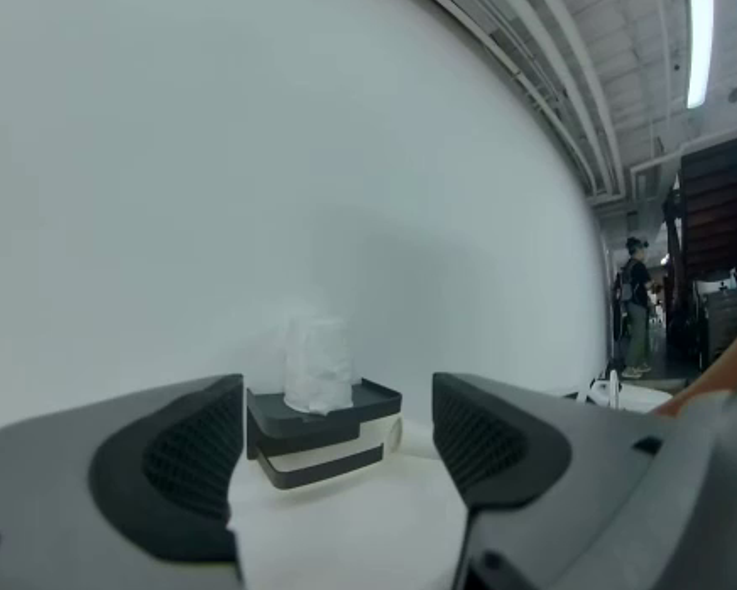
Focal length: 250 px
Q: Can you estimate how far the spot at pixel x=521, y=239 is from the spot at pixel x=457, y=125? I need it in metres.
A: approx 0.435 metres
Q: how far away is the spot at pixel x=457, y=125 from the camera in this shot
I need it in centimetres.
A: I'd say 62.2 centimetres.
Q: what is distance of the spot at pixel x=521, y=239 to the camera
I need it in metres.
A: It's roughly 0.805 metres from the lens.
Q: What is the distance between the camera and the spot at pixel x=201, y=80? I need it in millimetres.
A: The camera is 231 millimetres from the spot at pixel x=201, y=80.
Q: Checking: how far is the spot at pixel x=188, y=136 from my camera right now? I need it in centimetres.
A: Close to 23.0 centimetres.
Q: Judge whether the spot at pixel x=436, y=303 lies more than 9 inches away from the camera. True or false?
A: True
